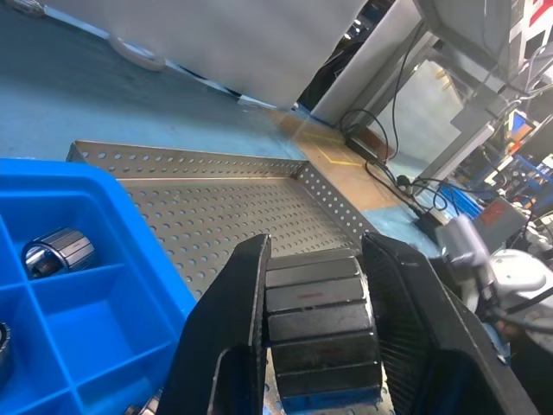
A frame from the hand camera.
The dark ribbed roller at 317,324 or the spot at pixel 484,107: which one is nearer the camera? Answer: dark ribbed roller at 317,324
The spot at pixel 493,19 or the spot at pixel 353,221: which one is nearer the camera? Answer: spot at pixel 353,221
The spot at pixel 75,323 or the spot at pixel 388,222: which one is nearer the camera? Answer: spot at pixel 75,323
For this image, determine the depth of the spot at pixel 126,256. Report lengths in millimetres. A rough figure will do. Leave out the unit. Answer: 193
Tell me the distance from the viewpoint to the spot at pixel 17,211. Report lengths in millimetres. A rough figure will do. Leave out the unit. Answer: 188
